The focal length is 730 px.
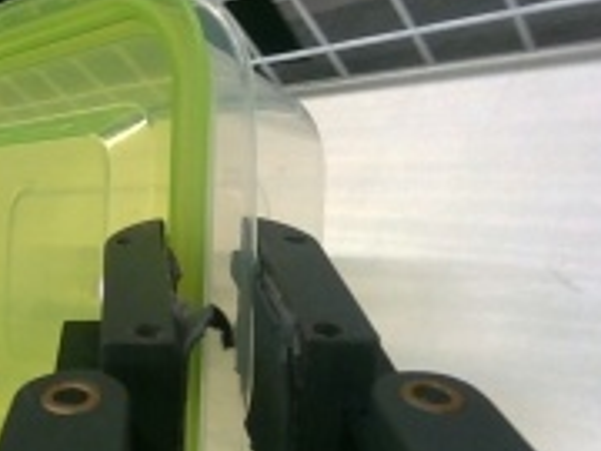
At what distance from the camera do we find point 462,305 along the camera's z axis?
0.157 meters

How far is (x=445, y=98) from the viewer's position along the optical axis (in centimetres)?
19.8

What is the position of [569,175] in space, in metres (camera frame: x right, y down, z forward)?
(0.054, -0.010, 0.165)

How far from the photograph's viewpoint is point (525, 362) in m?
0.144

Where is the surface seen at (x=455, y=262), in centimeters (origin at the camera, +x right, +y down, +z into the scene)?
(3.2, 0.8, 16.5)

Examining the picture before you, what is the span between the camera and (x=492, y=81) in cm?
19.2

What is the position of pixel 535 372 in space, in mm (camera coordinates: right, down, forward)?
(41, 27, 142)

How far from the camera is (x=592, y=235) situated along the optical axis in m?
0.154

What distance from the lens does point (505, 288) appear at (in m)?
0.155

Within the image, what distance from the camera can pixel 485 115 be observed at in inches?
7.34

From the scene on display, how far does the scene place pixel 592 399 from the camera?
0.443 feet

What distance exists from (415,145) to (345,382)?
0.398 ft

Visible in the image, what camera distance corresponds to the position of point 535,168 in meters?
0.170
